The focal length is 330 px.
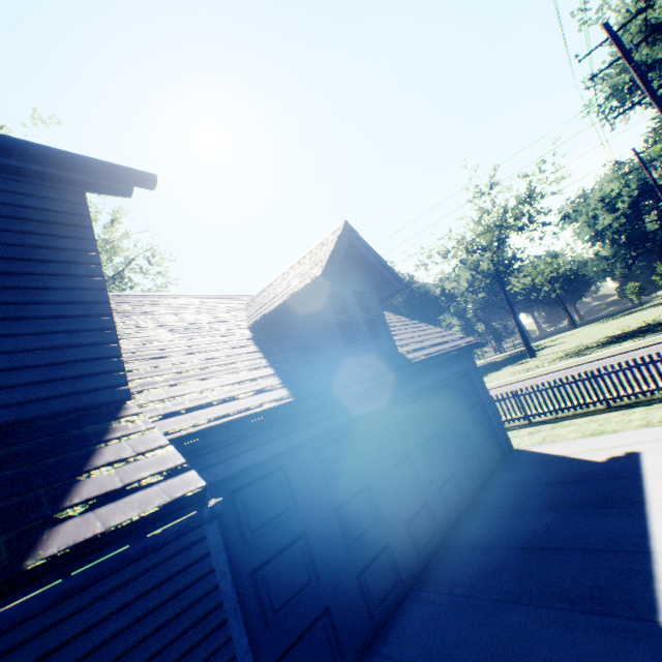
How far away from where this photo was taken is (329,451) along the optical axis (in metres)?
5.32

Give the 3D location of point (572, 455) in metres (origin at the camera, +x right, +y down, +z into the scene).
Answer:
(6.00, 3.10, 8.23)

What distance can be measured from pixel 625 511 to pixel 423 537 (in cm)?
327

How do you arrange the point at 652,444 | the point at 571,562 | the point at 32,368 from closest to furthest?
the point at 32,368 → the point at 571,562 → the point at 652,444

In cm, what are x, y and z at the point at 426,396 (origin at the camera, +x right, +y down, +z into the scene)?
(232, 159, 803)

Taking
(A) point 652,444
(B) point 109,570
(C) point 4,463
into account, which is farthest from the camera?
(A) point 652,444

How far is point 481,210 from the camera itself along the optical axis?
3712 cm

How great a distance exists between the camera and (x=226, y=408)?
428cm

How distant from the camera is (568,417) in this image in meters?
11.4

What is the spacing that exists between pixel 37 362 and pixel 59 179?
2.25 meters

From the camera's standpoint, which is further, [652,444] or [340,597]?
[652,444]

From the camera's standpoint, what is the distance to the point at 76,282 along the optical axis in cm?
370

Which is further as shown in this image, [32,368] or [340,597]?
[340,597]

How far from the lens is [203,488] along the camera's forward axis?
8.56ft

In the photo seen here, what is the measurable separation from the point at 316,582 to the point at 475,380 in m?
7.83

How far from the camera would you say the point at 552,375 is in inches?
834

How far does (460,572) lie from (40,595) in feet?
18.7

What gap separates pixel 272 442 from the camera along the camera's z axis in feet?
15.2

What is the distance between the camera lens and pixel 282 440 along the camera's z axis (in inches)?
187

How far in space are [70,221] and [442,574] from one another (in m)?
7.40

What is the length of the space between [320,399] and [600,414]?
34.6 feet

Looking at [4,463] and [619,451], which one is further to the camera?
[619,451]

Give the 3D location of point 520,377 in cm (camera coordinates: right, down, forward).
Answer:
(1452, 352, 2533)
